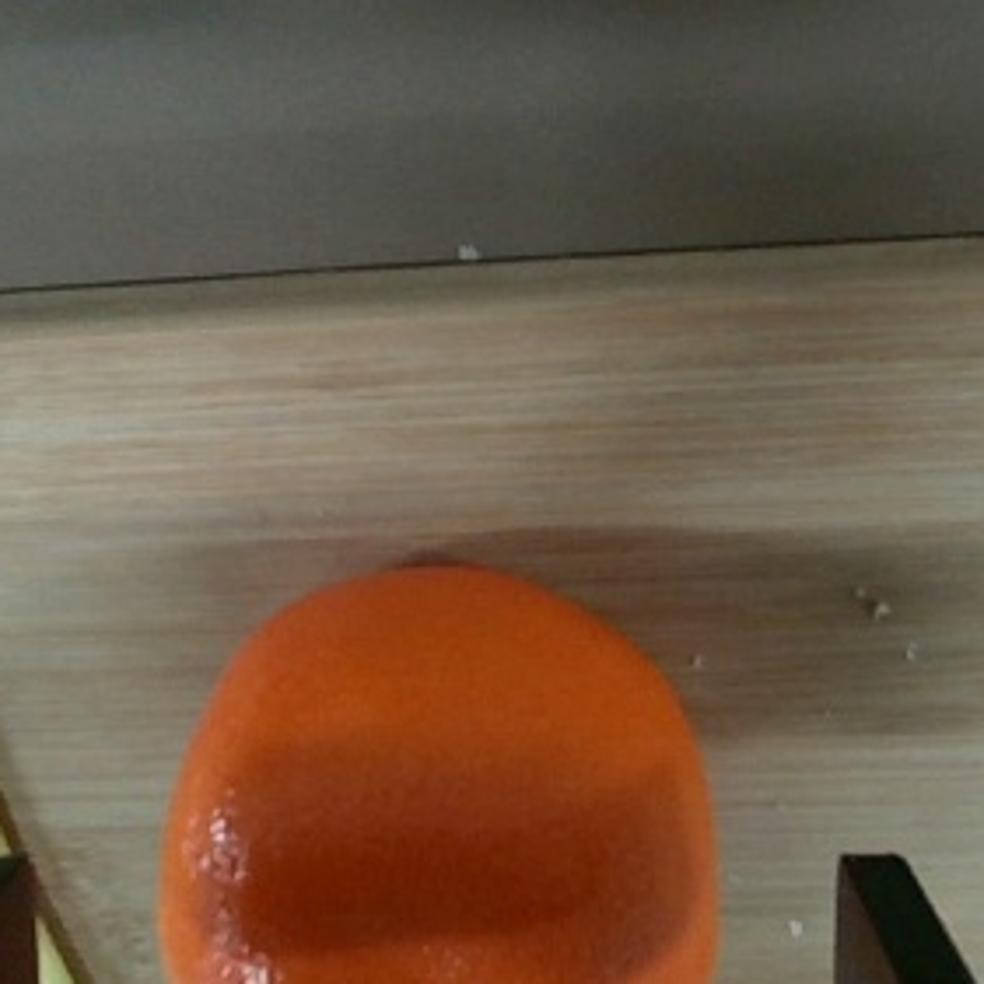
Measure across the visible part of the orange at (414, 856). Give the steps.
Actual span ≈ 6.9 cm
Opposite edges: (162, 856), (716, 856)
Apparent span = 716 − 162 = 554 px
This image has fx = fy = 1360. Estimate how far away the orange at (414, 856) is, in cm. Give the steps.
Depth = focal length × actual span / apparent span = 1360 × 6.9 / 554 = 16.9 cm
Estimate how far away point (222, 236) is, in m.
0.188
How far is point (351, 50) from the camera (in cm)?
17.5
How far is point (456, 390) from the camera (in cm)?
18.2
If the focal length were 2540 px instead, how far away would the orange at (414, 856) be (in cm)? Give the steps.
Depth = focal length × actual span / apparent span = 2540 × 6.9 / 554 = 31.6 cm
